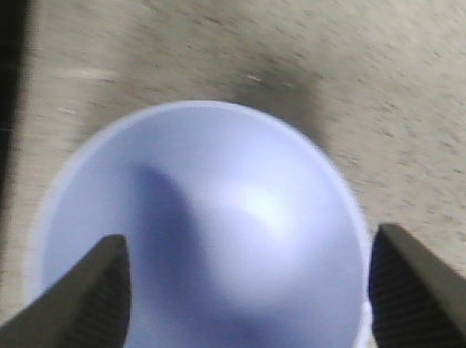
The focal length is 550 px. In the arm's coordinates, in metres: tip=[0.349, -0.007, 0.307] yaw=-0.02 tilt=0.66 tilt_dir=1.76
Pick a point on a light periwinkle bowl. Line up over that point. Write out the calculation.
Light periwinkle bowl: pixel (239, 219)
Spot straight below the gripper: (304, 274)
Offset right in the image: about -0.034 m
Offset up in the image: about 0.029 m
Image right, in the arm's axes = (cos(yaw), sin(yaw)) = (cos(-0.02), sin(-0.02)) = (1.000, -0.020)
Image up, in the arm's axes = (-sin(yaw), cos(yaw)) = (0.020, 1.000)
Move = offset right * image right + offset up * image up = -0.034 * (1.000, -0.020) + 0.029 * (0.020, 1.000) = (-0.033, 0.030) m
Target = tip + move = (0.349, -0.007) + (-0.033, 0.030) = (0.316, 0.023) m
Distance to move = sqrt((-0.033)^2 + 0.030^2) = 0.045 m
Lined up before the move (within 0.02 m)? 0.045 >= 0.02, so no
